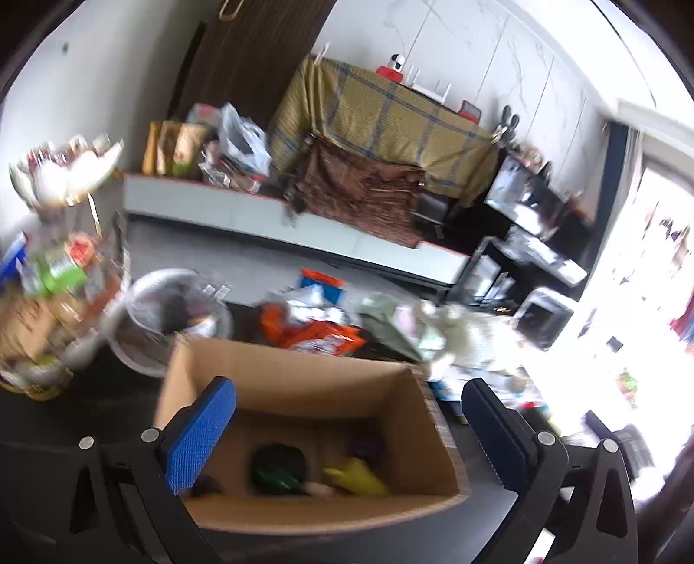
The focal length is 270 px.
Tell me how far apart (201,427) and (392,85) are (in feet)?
5.13

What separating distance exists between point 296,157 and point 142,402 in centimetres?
131.9

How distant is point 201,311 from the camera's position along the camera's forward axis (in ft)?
1.11

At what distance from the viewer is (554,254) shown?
4.645 ft

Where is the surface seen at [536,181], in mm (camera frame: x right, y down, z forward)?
(1306, -836, 1375)

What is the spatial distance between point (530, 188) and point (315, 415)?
6.391 feet

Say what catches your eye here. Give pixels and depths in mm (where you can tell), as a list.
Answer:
- yellow toy (356,477): 253 mm
- clear bowl (174,321)
- open cardboard box (304,382): 247 mm

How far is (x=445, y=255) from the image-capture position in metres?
1.46

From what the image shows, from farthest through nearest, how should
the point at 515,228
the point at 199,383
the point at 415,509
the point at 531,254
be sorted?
the point at 531,254 > the point at 515,228 > the point at 199,383 > the point at 415,509

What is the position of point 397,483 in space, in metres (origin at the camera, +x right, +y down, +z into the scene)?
(0.054, 0.197, 0.240)

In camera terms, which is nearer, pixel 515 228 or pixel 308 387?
pixel 308 387

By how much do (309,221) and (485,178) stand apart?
3.558ft

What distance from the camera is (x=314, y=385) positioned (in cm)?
25.1

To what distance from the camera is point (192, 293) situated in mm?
360

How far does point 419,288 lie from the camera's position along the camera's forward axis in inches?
66.14

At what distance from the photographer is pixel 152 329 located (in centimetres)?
28.0

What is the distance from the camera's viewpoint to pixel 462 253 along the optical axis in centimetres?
148.2
